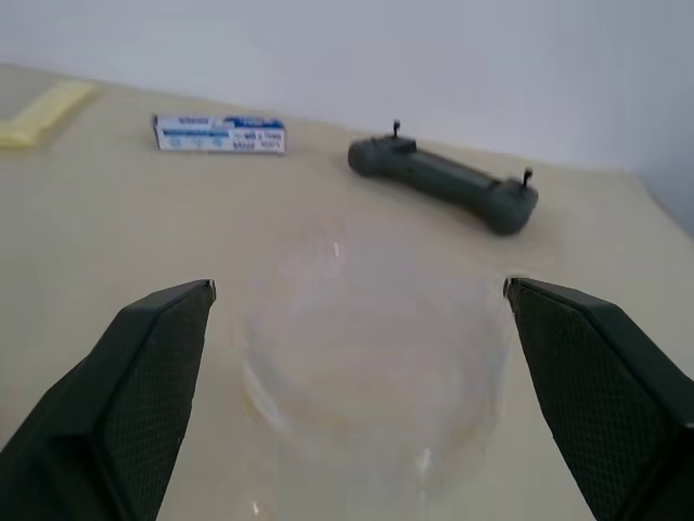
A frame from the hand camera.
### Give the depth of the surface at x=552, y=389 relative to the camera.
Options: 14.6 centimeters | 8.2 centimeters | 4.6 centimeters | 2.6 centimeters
8.2 centimeters

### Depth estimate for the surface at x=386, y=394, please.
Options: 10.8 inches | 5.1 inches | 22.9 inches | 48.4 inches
10.8 inches

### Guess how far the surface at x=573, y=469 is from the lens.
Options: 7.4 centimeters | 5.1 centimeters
7.4 centimeters

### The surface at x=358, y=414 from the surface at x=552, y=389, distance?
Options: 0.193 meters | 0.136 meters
0.193 meters

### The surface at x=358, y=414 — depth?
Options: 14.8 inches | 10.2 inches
10.2 inches

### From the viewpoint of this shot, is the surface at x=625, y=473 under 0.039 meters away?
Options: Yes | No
No

